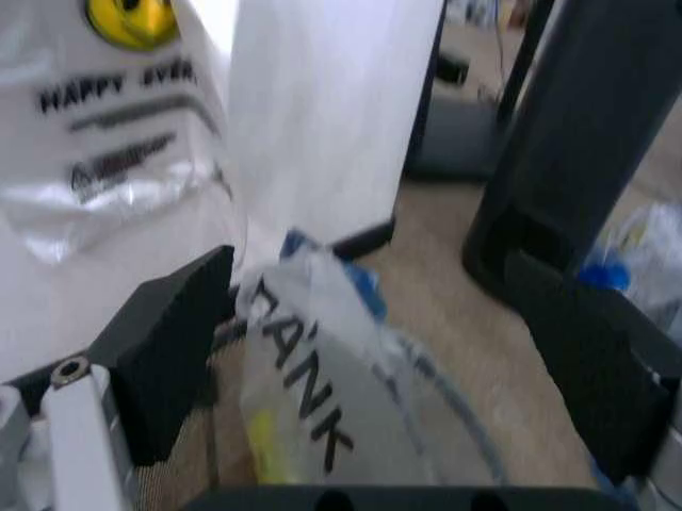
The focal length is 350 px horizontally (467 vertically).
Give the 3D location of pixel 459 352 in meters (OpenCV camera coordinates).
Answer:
(0.221, 0.130, 0.639)

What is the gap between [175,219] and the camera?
0.443 m

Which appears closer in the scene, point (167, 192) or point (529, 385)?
point (167, 192)

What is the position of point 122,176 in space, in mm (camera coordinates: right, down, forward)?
(-241, -69, 375)

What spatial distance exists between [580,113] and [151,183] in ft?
2.174

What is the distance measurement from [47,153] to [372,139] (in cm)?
45.9

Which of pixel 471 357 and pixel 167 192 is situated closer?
pixel 167 192

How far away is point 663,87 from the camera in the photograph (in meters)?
0.529

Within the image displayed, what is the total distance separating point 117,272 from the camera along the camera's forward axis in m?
0.423

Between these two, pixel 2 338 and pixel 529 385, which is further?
pixel 529 385

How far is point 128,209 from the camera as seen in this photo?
388mm

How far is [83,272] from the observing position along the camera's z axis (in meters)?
0.397

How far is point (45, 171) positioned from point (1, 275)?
0.331 feet

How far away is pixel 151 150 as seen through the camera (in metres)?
0.387

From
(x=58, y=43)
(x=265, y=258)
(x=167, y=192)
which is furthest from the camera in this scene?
(x=265, y=258)

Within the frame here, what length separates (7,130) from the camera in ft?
0.963

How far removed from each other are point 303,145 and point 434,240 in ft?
1.482

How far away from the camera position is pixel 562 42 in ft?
1.856

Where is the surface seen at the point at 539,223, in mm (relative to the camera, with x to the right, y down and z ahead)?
(385, -53, 663)

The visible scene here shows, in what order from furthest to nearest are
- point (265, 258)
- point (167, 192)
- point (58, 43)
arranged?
point (265, 258), point (167, 192), point (58, 43)

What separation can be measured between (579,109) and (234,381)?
0.655m

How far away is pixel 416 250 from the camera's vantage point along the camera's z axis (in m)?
0.819

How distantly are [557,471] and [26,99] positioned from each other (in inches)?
28.87
